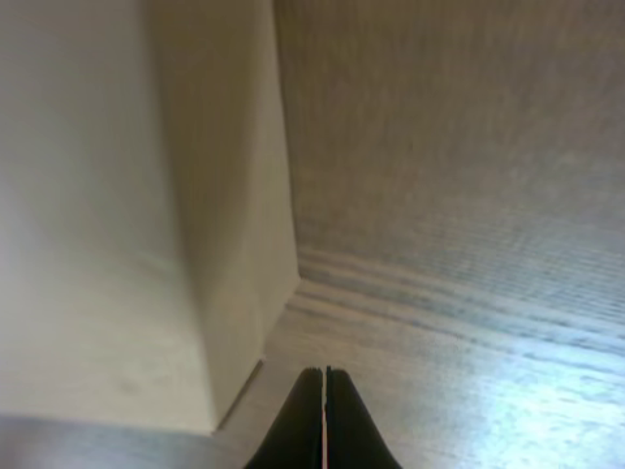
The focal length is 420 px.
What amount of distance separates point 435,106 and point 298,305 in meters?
0.116

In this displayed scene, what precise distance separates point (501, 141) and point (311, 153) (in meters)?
0.082

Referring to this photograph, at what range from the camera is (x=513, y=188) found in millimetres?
178

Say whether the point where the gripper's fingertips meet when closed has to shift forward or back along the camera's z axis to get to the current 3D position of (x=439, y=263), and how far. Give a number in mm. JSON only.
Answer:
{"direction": "forward", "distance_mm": 100}

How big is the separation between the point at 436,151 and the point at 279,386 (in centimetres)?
15.2

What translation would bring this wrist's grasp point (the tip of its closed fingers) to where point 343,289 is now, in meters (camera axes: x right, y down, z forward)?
(0.013, -0.007, 0.116)

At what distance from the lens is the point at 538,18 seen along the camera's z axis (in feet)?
0.517

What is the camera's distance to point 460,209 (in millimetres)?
186

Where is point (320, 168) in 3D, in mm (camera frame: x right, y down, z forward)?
(4, -30, 195)

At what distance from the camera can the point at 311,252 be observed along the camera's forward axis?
20.8 centimetres

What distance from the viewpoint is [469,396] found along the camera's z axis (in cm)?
21.2

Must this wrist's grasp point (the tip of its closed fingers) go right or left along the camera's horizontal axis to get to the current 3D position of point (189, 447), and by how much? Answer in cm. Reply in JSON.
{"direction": "left", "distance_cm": 8.0}

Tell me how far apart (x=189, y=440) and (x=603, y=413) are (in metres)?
0.232

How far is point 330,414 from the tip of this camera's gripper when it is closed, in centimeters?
2.2

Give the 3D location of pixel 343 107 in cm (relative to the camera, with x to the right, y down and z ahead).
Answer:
(1.4, -5.6, 18.4)

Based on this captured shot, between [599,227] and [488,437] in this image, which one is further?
[488,437]

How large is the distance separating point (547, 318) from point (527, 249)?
1.40 inches

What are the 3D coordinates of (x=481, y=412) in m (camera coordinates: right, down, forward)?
(0.087, 0.091, 0.214)

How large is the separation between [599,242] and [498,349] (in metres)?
0.067

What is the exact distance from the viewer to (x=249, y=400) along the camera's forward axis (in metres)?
0.246

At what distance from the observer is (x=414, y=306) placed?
0.205m

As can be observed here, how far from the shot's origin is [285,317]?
22.3cm

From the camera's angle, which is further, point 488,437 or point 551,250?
point 488,437

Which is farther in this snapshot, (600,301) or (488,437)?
(488,437)

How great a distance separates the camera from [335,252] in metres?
0.205
